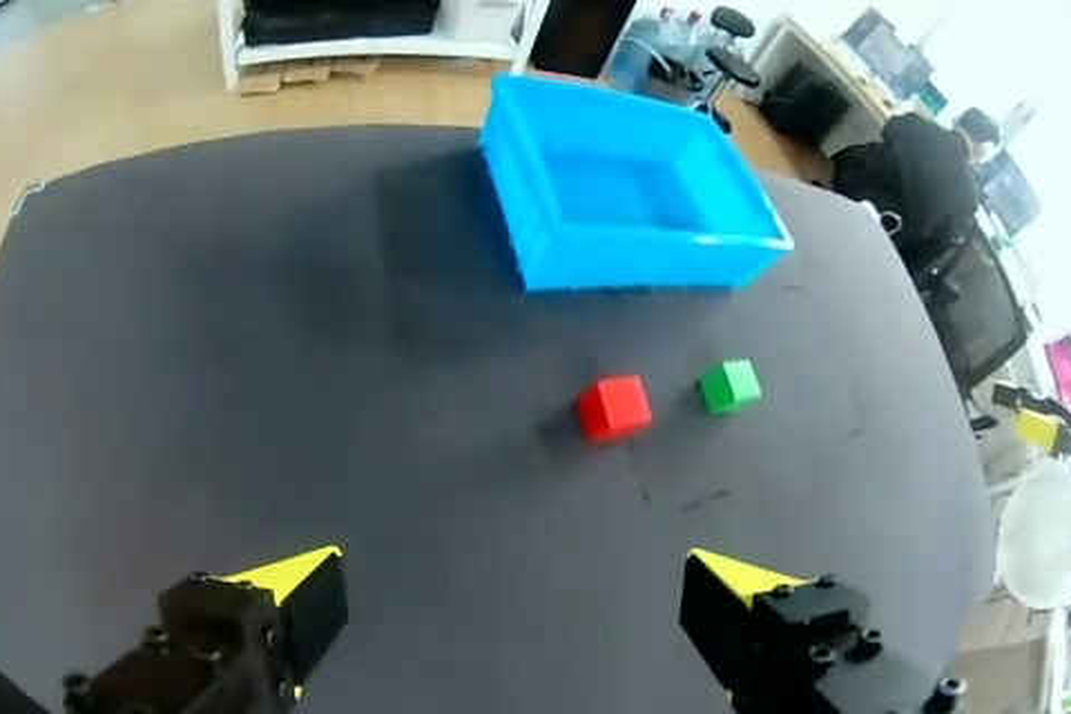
If you ran np.flipud on the photo, which side would the green cube at [730, 384] appear on, right or left? Answer: right
Would the green cube at [730, 384] get closer to the centre if the camera's view shifted right? Answer: yes
